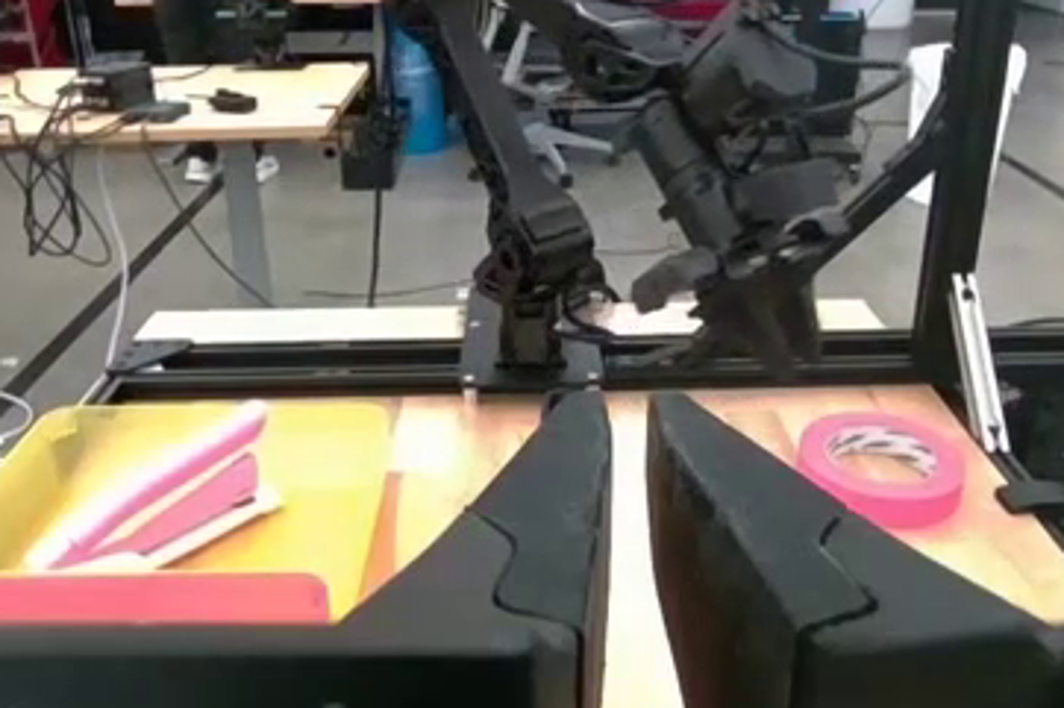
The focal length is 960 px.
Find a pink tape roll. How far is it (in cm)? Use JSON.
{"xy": [912, 503], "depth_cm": 66.3}
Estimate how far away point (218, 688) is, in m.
0.035
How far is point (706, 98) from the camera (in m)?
0.618
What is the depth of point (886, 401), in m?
0.823
